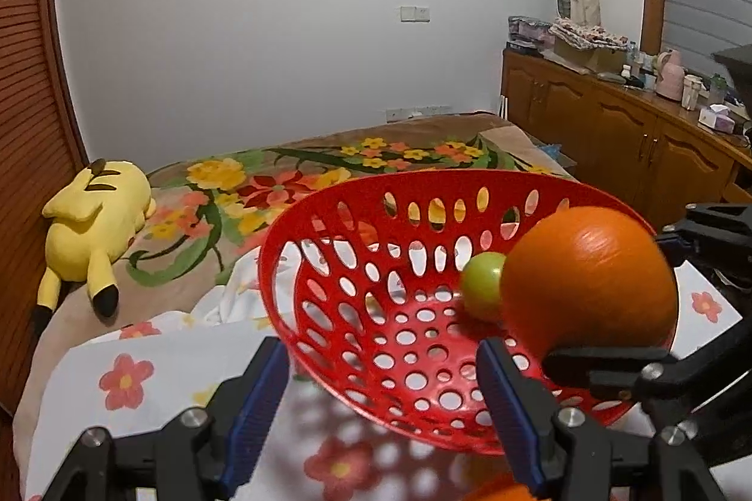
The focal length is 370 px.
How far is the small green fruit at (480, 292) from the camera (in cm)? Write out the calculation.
True size: about 5.2 cm
Edge pixels: (479, 320), (483, 252)
Size in pixels = sqrt((483 - 479)^2 + (320 - 252)^2) = 68 px
Depth = focal length * true size / size in pixels = 370 * 5.2 / 68 = 28.3 cm
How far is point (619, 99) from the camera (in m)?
1.285
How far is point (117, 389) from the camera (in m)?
0.225
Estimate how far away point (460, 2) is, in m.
1.761
